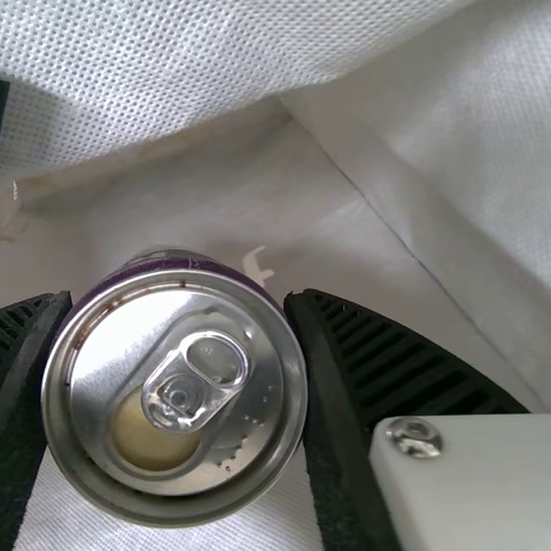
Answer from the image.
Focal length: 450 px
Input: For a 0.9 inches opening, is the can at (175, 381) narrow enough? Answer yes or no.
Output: No.
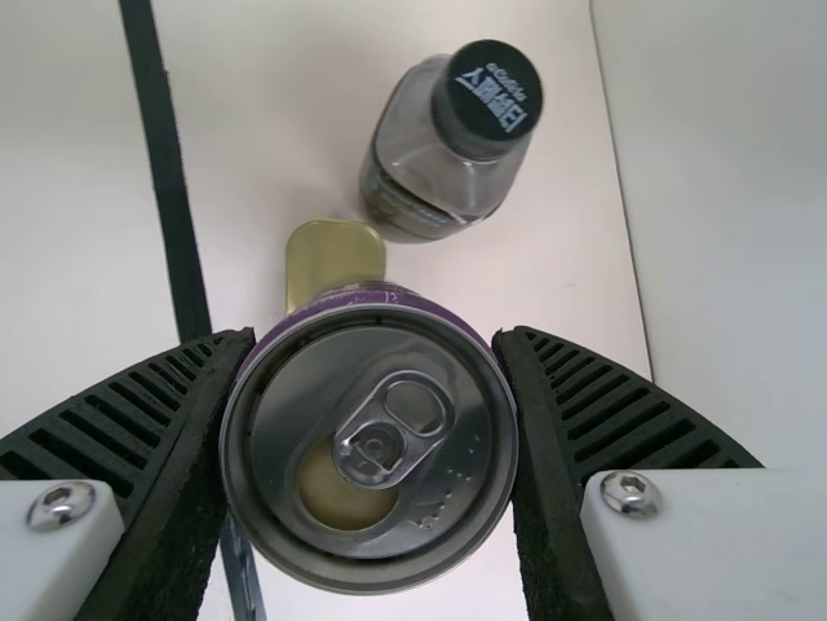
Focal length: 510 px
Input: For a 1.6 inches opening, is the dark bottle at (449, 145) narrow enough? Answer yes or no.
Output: No.
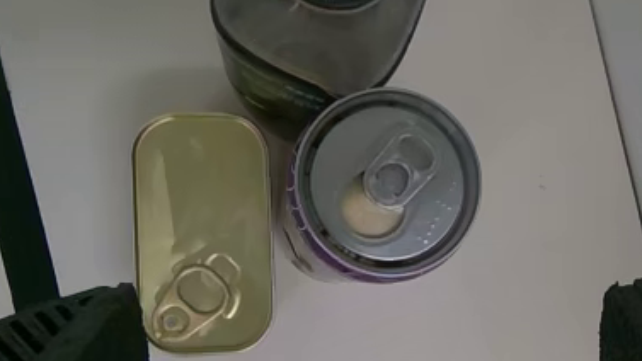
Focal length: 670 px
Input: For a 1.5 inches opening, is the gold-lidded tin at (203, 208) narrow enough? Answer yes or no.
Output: No.
